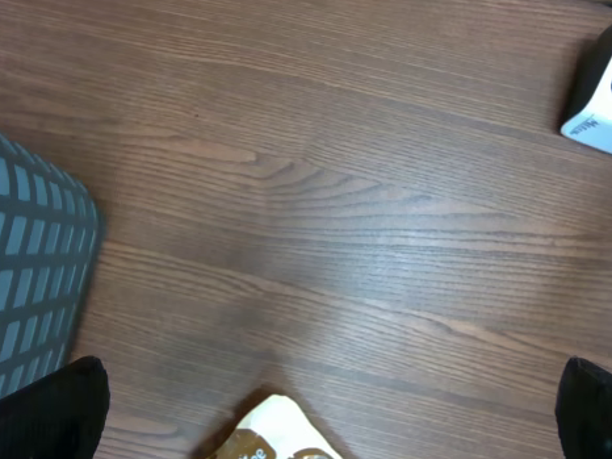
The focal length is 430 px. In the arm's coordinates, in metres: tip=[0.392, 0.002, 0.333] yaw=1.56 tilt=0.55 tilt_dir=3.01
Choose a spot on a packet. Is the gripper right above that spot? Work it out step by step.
Packet: pixel (276, 439)
Where the gripper would land: (301, 293)
Offset right in the picture ≈ -0.022 m
Offset up in the picture ≈ -0.134 m
Picture right, in the arm's axes = (cos(yaw), sin(yaw)) = (cos(1.56), sin(1.56)) = (0.011, 1.000)
Picture up, in the arm's axes = (-sin(yaw), cos(yaw)) = (-1.000, 0.011)
Move = offset right × picture right + offset up × picture up = -0.022 × (0.011, 1.000) + (-0.134) × (-1.000, 0.011) = (0.134, -0.023) m
New position = tip + move = (0.392, 0.002) + (0.134, -0.023) = (0.526, -0.021) m
Length of the move = √(0.134² + (-0.023)²) = 0.136 m
Lined up (within 0.02 m)? 0.136 ≥ 0.02, so no
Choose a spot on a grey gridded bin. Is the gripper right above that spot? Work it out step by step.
Grey gridded bin: pixel (1, 216)
Where the gripper would land: (301, 293)
Offset right in the picture ≈ -0.176 m
Offset up in the picture ≈ 0.054 m
Picture right, in the arm's axes = (cos(yaw), sin(yaw)) = (cos(1.56), sin(1.56)) = (0.011, 1.000)
Picture up, in the arm's axes = (-sin(yaw), cos(yaw)) = (-1.000, 0.011)
Move = offset right × picture right + offset up × picture up = -0.176 × (0.011, 1.000) + 0.054 × (-1.000, 0.011) = (-0.056, -0.175) m
New position = tip + move = (0.392, 0.002) + (-0.056, -0.175) = (0.336, -0.173) m
Length of the move = √((-0.056)² + (-0.175)²) = 0.184 m
Lined up (within 0.02 m)? 0.184 ≥ 0.02, so no
